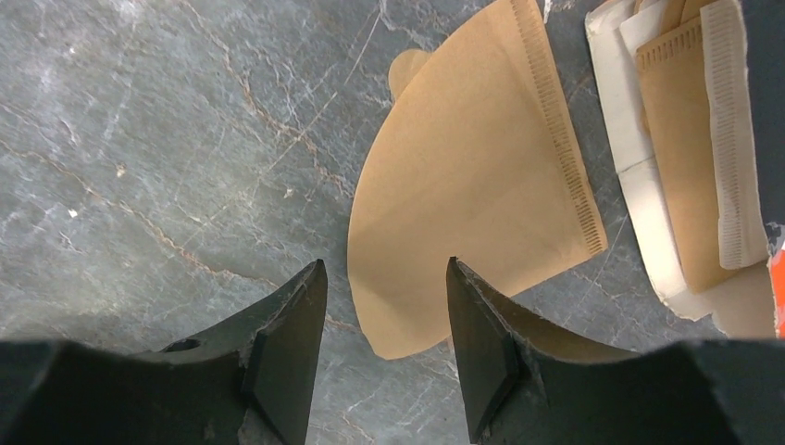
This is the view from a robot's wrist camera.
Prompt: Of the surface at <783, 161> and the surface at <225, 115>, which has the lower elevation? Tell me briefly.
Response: It's the surface at <225, 115>.

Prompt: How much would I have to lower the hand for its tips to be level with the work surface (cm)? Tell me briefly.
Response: I'd estimate 1.5 cm.

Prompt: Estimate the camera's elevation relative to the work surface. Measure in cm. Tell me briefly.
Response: It's 14.7 cm up.

